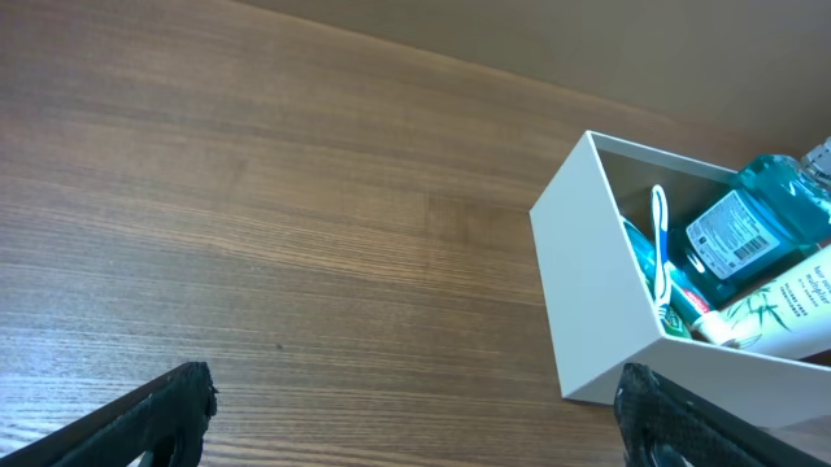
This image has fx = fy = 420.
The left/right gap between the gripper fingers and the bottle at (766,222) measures 27.5 centimetres right.
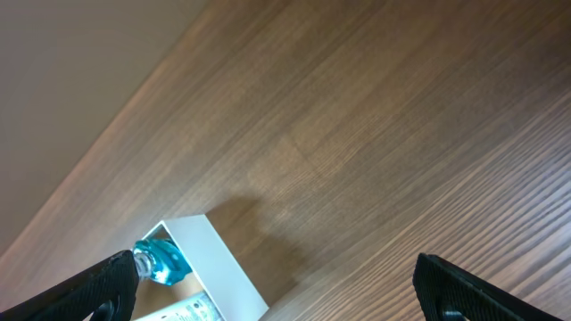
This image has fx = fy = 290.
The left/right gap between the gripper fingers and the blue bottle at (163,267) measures 14.9 centimetres left.
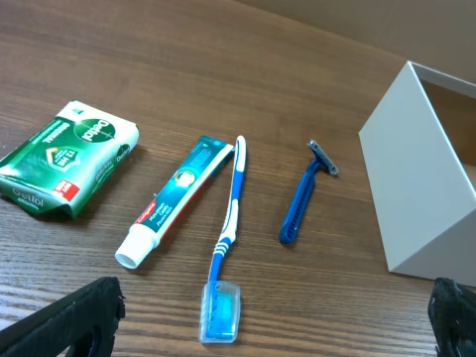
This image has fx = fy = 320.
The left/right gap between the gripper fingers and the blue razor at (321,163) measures 4.5 centimetres right.
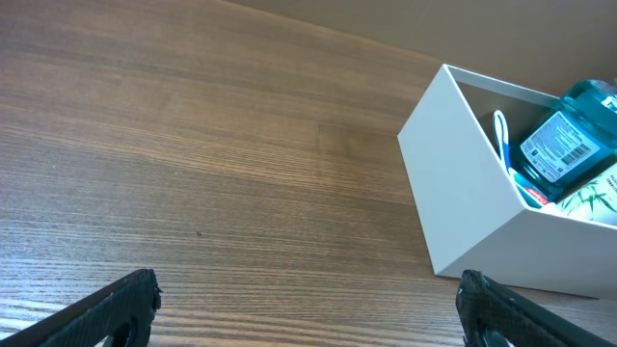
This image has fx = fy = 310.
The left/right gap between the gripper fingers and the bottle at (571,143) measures 26.9 centimetres right.
